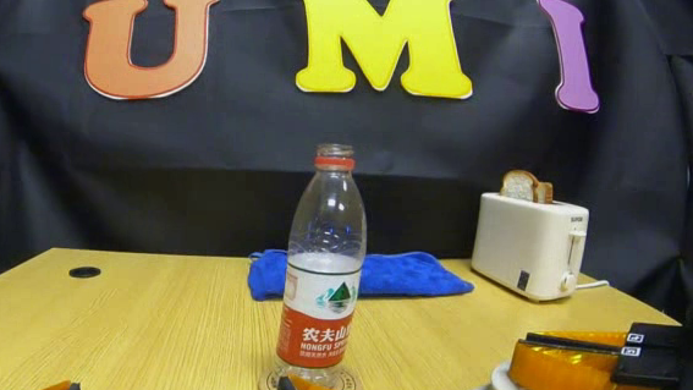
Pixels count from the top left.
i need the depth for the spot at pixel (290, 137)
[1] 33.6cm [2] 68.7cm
[2] 68.7cm
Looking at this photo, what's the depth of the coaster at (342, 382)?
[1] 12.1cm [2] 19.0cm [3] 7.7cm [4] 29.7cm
[4] 29.7cm
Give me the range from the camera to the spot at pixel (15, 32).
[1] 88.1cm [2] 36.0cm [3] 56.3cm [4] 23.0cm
[3] 56.3cm
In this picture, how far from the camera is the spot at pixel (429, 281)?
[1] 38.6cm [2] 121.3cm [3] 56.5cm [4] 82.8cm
[3] 56.5cm
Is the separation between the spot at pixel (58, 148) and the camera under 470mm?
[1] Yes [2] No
[2] No
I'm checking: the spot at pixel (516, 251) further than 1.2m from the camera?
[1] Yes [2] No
[2] No
